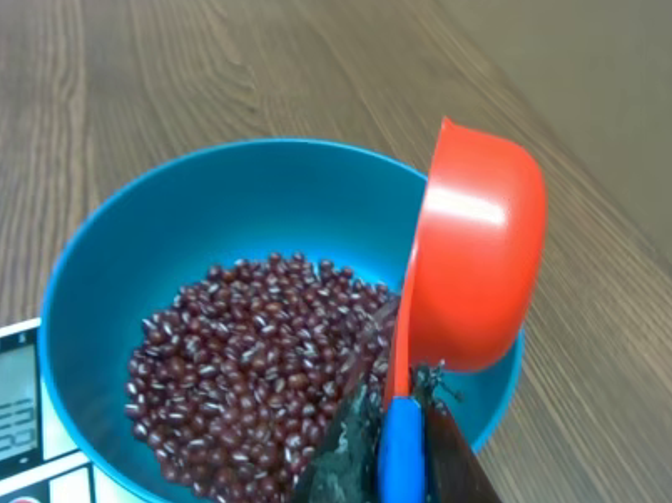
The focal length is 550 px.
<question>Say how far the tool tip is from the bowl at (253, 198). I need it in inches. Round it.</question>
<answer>8 in</answer>
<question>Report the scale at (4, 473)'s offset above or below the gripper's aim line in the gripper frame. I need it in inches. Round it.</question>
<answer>Down: 4 in</answer>
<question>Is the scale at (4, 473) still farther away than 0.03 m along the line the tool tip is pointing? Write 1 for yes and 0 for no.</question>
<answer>1</answer>
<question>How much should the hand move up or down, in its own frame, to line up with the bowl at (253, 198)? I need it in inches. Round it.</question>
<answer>Down: 1 in</answer>
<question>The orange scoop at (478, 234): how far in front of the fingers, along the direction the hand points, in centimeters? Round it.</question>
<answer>3 cm</answer>
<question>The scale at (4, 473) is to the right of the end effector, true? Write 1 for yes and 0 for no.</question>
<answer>0</answer>
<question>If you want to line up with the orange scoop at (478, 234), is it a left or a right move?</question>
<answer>Right</answer>
